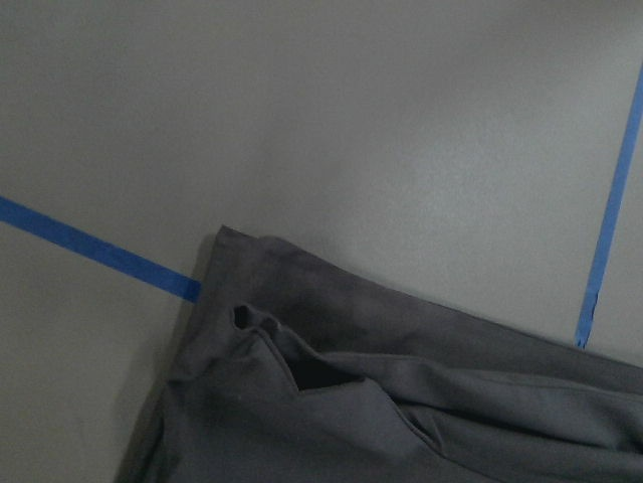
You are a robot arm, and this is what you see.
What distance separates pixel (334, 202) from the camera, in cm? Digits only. 25.1
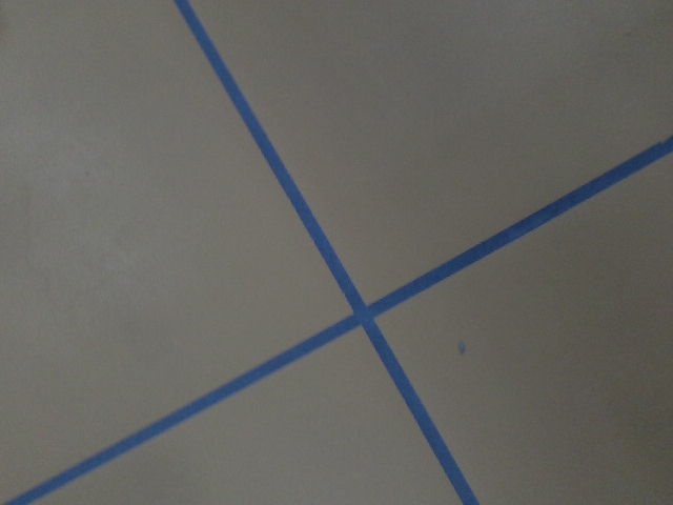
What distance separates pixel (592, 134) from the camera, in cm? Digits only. 32.2
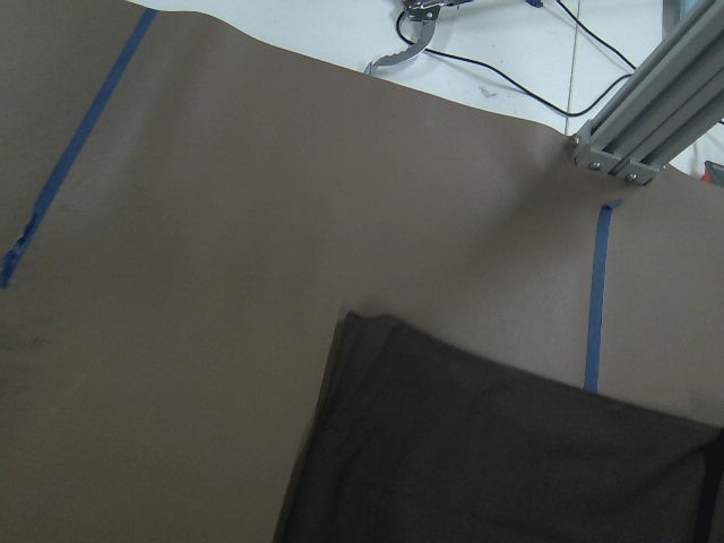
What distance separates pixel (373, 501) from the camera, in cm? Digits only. 32.0
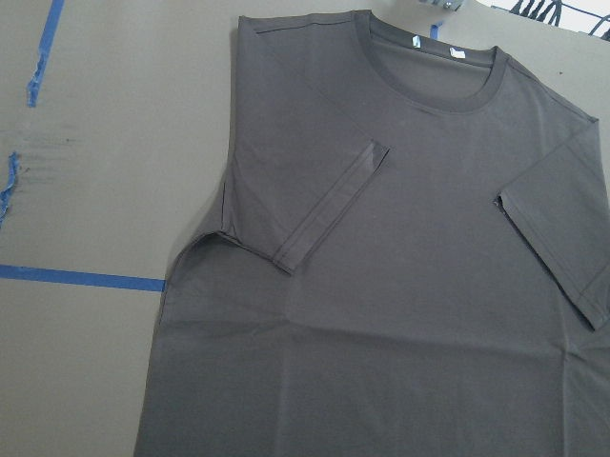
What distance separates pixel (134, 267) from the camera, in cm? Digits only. 36.6
